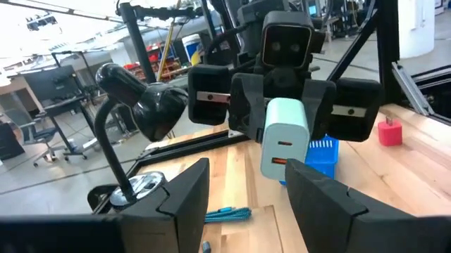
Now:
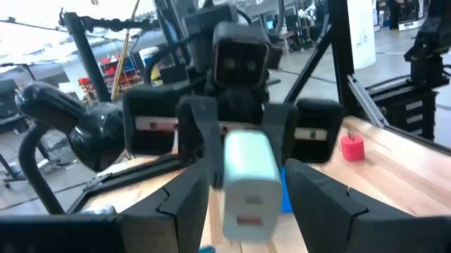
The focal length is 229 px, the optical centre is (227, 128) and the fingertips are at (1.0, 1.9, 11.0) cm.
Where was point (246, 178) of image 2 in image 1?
[280, 123]
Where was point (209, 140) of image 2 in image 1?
[255, 107]
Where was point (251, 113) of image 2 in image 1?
[294, 90]
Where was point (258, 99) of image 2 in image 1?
[301, 77]
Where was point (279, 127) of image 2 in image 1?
[316, 99]
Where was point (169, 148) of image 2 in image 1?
[222, 117]
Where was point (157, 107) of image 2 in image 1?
[213, 83]
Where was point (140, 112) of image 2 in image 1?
[199, 87]
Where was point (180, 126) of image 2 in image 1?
[231, 98]
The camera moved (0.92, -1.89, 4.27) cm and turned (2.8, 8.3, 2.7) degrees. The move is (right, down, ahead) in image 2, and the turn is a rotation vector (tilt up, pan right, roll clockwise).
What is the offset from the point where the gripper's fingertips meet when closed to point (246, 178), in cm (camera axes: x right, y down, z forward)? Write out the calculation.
In image 1: (280, 123)
Lens distortion: small
Corrected for the turn = (280, 123) rotated by (-2.8, -8.3, -2.7) degrees = (246, 133)
Disparity in y = 133 - 178 = -45 px
Pixels from centre = 133 - 128 = 5 px
Depth = (focal length * move down - pixels from centre * move ahead) / disparity = (229 * (-1.89) - 5 * 4.27) / (-45) = (-432.81 - 21.35) / (-45) = -454.16 / (-45) = 10.1 cm
Right of the camera = (x - centre x) * depth / focal length = (246 - 227) * 10.1 / 229 = 0.8 cm
Down from the camera = (y - centre y) * depth / focal length = (178 - 128) * 10.1 / 229 = 2.2 cm
Offset = (right, down, depth) - fingertips = (0.8, 2.2, 10.1) - (1.0, 1.9, 11.0) = (-0.2, 0.3, -0.9) cm
If I closed now, would that point be between the fingertips? yes
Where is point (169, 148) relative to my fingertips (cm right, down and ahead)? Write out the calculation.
In image 1: (222, 117)
Lens distortion: small
Corrected for the turn = (222, 117) rotated by (-2.8, -8.3, -2.7) degrees = (188, 129)
Disparity in x = 188 - 169 = 19 px
Pixels from centre = 188 - 227 = -39 px
Depth = (focal length * move right - pixels from centre * move ahead) / disparity = (229 * 0.92 - (-39) * 4.27) / 19 = (210.68 - (-166.53)) / 19 = 377.21 / 19 = 19.9 cm
Right of the camera = (x - centre x) * depth / focal length = (169 - 227) * 19.9 / 229 = -5.0 cm
Down from the camera = (y - centre y) * depth / focal length = (148 - 128) * 19.9 / 229 = 1.7 cm
Offset = (right, down, depth) - fingertips = (-5.0, 1.7, 19.9) - (1.0, 1.9, 11.0) = (-6.0, -0.2, 8.9) cm
If I closed now, would that point be between the fingertips? no
